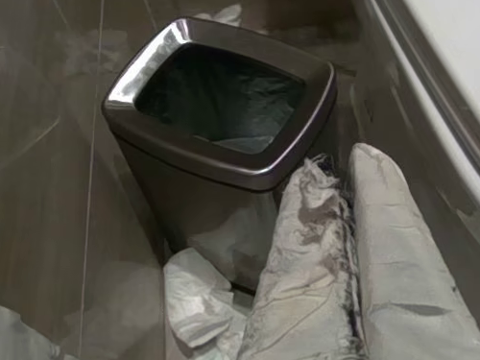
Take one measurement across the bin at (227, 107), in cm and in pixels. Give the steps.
Physical span ≈ 25.2 cm
Opposite edges: (161, 226), (267, 37)
Apparent span = sqrt((267 - 161)^2 + (226 - 37)^2) = 217 px
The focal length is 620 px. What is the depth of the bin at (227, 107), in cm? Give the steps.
Depth = focal length * physical span / apparent span = 620 * 25.2 / 217 = 72.0 cm
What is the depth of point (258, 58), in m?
0.667
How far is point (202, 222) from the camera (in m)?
0.687
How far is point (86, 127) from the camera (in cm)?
60.9
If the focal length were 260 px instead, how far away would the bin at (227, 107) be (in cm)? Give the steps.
Depth = focal length * physical span / apparent span = 260 * 25.2 / 217 = 30.2 cm
